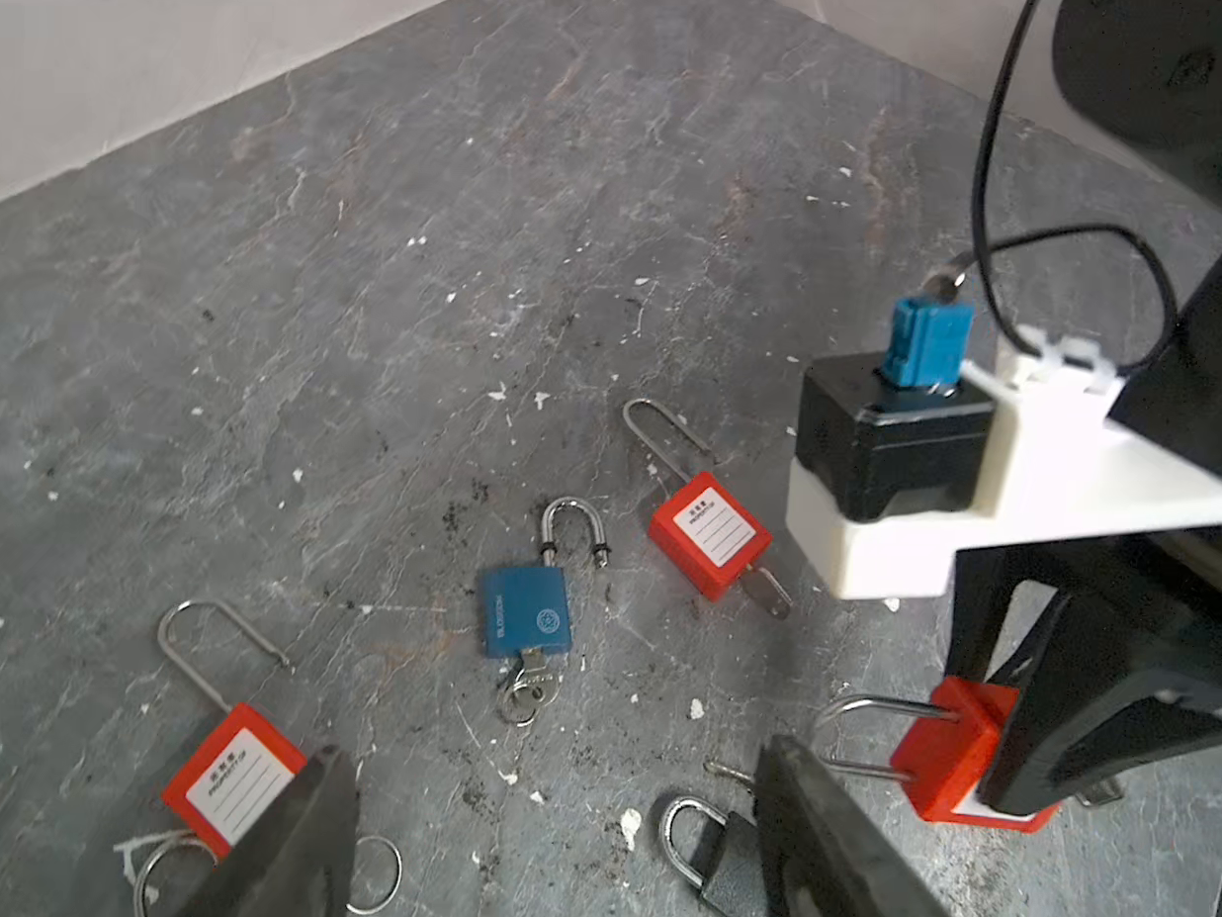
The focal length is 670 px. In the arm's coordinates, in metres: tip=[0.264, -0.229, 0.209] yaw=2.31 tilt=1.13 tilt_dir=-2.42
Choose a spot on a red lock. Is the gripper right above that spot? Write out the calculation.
Red lock: at (947, 759)
Spot straight below the gripper: (529, 900)
Offset right in the image ≈ 0.123 m
Offset up in the image ≈ 0.026 m
Image right, in the arm's axes = (cos(yaw), sin(yaw)) = (cos(2.31), sin(2.31)) = (-0.674, 0.739)
Image up, in the arm's axes = (-sin(yaw), cos(yaw)) = (-0.739, -0.674)
Move = offset right × image right + offset up × image up = 0.123 × (-0.674, 0.739) + 0.026 × (-0.739, -0.674) = (-0.102, 0.073) m
Target = tip + move = (0.264, -0.229) + (-0.102, 0.073) = (0.162, -0.156) m
Length of the move = √((-0.102)² + 0.073²) = 0.125 m
Lined up (within 0.02 m)? 0.125 ≥ 0.02, so no
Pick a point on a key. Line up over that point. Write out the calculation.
Key: at (527, 689)
Spot straight below the gripper: (529, 900)
Offset right in the image ≈ -0.003 m
Offset up in the image ≈ 0.069 m
Image right, in the arm's axes = (cos(yaw), sin(yaw)) = (cos(2.31), sin(2.31)) = (-0.674, 0.739)
Image up, in the arm's axes = (-sin(yaw), cos(yaw)) = (-0.739, -0.674)
Move = offset right × image right + offset up × image up = -0.003 × (-0.674, 0.739) + 0.069 × (-0.739, -0.674) = (-0.049, -0.049) m
Target = tip + move = (0.264, -0.229) + (-0.049, -0.049) = (0.215, -0.278) m
Length of the move = √((-0.049)² + (-0.049)²) = 0.069 m
Already lined up (within 0.02 m)? 0.069 ≥ 0.02, so no
